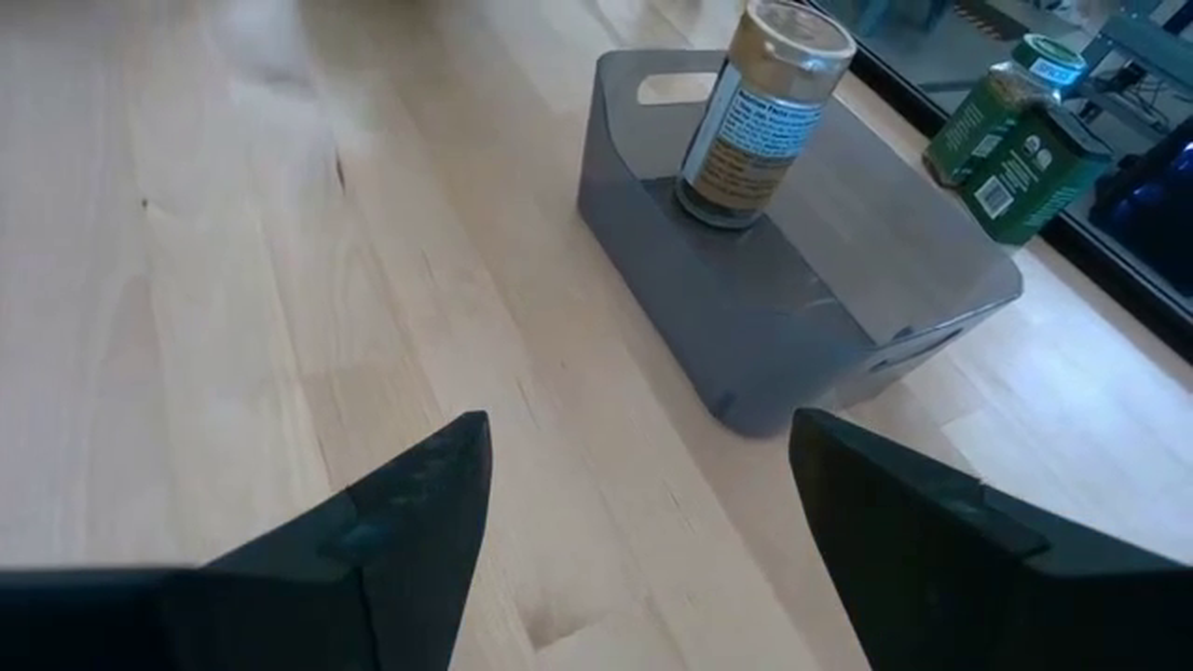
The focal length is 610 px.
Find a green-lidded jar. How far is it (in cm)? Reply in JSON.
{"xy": [1046, 164], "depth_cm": 41.0}
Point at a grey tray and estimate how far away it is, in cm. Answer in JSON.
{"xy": [871, 261], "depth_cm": 33.6}
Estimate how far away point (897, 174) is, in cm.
31.3
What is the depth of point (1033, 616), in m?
0.059
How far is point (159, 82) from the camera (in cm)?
33.1
